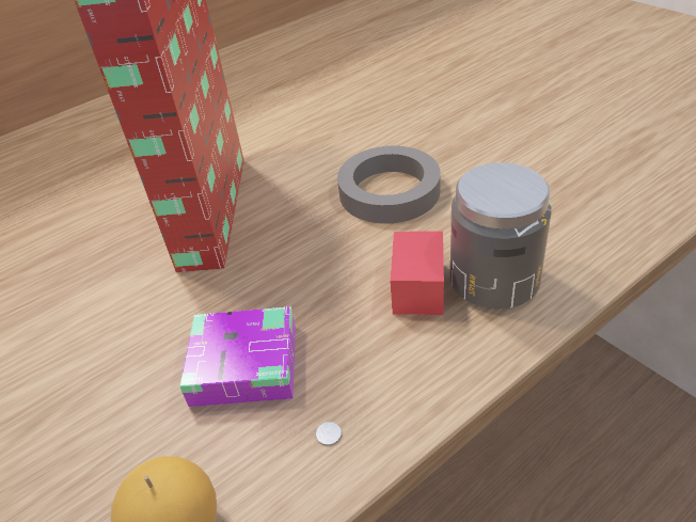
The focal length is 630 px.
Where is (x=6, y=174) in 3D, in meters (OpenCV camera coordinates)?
(-0.432, -0.110, 0.794)

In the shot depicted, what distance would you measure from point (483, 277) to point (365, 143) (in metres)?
0.304

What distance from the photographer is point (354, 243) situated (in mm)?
634

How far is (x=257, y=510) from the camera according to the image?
43.7cm

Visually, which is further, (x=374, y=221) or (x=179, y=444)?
(x=374, y=221)

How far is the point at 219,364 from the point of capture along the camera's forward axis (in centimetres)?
49.9

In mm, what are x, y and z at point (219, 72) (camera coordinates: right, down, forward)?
(-137, -201, 669)

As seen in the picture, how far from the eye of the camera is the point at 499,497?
119.5 cm

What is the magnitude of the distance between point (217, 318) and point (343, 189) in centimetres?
20.7

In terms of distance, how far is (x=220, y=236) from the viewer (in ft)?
2.025

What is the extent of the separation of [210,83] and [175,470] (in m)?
0.384

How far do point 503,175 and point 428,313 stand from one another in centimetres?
13.3

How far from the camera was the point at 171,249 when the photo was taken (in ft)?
1.986

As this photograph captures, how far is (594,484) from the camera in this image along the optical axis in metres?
1.199

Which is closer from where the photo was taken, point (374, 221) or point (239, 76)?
point (374, 221)

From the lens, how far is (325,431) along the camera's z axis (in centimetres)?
47.6
